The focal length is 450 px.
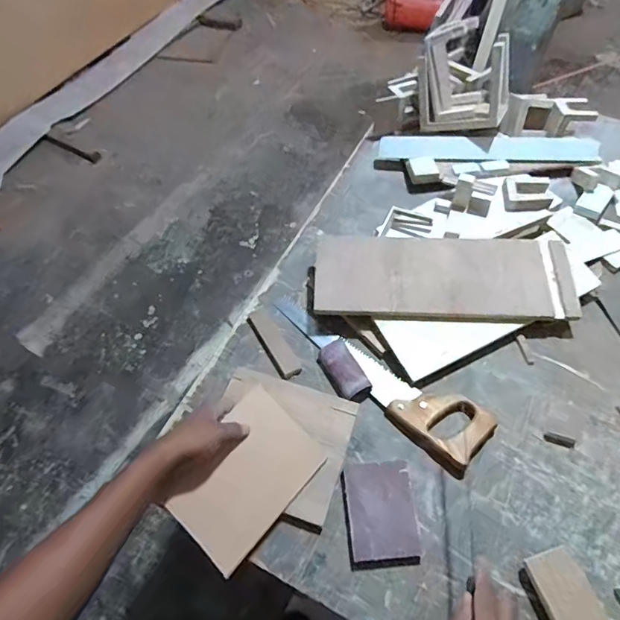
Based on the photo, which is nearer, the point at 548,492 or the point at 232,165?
the point at 548,492

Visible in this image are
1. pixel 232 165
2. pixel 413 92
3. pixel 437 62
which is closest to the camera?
pixel 437 62

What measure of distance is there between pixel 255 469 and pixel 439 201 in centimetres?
63.3

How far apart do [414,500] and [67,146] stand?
2.414 metres

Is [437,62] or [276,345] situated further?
[437,62]

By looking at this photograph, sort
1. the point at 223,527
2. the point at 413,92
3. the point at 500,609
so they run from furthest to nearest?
the point at 413,92, the point at 223,527, the point at 500,609

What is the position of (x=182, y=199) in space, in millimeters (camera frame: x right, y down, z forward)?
(-589, -510, 2058)

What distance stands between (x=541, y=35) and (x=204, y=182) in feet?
4.705

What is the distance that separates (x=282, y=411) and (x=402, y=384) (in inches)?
8.02

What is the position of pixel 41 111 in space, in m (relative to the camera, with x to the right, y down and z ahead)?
(-1.424, -1.053, 2.366)

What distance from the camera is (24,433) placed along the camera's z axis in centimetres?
155.6

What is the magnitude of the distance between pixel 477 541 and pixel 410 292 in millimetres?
389

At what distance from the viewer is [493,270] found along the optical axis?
0.800 metres

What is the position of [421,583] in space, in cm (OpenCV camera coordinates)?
(14.7, 36.0, 58.7)

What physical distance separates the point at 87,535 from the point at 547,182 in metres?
0.975

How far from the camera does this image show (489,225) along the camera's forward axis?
889 millimetres

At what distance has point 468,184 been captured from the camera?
2.849 feet

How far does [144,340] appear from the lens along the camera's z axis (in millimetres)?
1761

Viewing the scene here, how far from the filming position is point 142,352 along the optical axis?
1736mm

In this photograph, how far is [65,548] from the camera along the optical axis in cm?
44.4

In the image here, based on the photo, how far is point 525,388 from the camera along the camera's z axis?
0.722 m

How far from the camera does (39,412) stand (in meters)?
1.604
